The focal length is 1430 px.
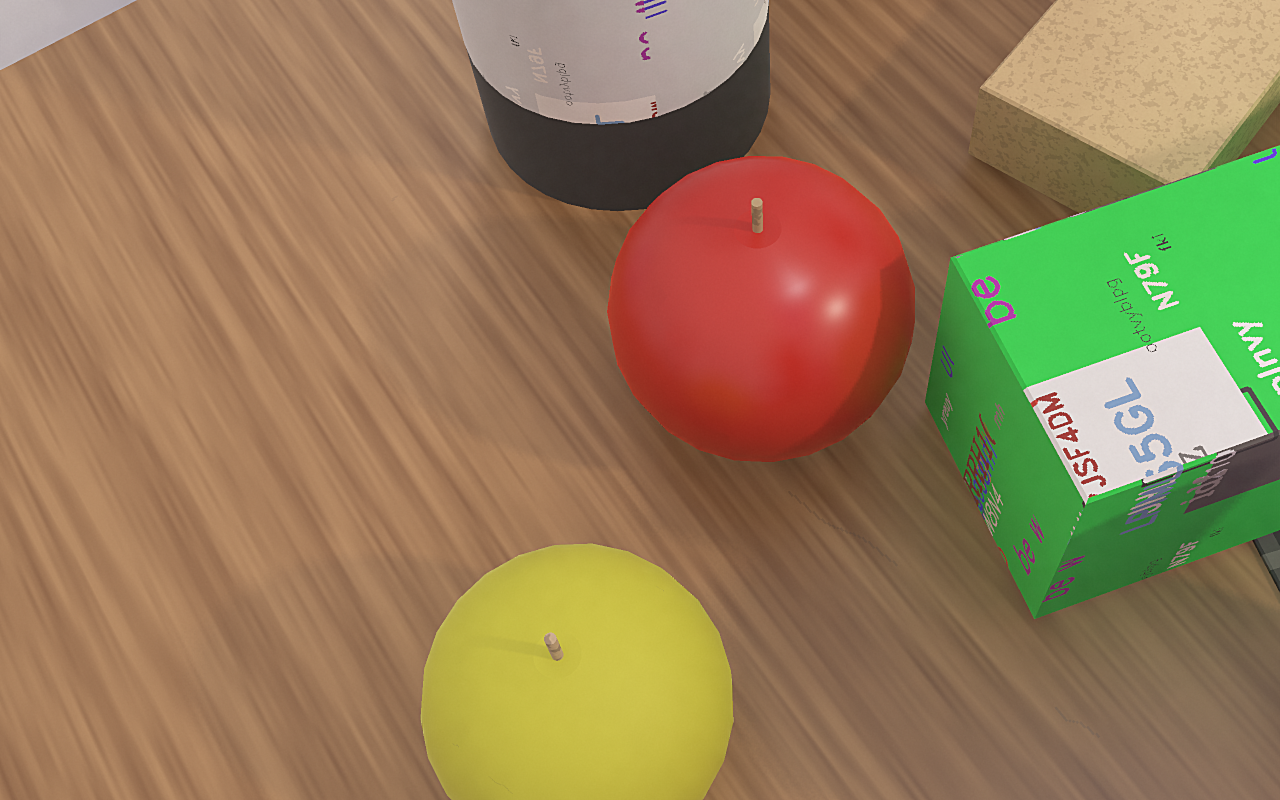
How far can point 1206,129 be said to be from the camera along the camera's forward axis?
1.237 ft

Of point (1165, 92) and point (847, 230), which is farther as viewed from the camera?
point (1165, 92)

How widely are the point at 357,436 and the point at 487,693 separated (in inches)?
4.82

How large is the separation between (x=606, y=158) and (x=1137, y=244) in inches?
5.88

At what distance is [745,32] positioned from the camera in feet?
1.256

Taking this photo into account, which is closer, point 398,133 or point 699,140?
point 699,140

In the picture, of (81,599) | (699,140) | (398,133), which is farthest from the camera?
(398,133)

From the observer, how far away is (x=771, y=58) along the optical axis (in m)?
0.443

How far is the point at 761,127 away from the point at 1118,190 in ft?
0.347

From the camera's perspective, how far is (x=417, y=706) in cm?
35.5

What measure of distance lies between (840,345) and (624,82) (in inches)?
3.83

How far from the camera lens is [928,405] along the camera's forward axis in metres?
0.377

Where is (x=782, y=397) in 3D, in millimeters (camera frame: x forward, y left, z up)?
(328, -33, 1)

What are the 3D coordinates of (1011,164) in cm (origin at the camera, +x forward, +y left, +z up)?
(40.7, -10.6, 6.7)

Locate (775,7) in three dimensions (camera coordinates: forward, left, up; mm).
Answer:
(453, -43, 125)

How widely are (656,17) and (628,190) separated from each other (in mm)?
68

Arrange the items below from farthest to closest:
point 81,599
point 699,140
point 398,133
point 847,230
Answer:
point 398,133, point 699,140, point 81,599, point 847,230

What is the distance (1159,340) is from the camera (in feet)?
0.996

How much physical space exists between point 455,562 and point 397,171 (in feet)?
0.431

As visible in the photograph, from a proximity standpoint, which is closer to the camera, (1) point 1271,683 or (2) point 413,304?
(1) point 1271,683

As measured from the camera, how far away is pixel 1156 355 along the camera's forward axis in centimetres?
30.2

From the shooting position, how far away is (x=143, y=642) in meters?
0.370

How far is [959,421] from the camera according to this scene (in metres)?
0.354
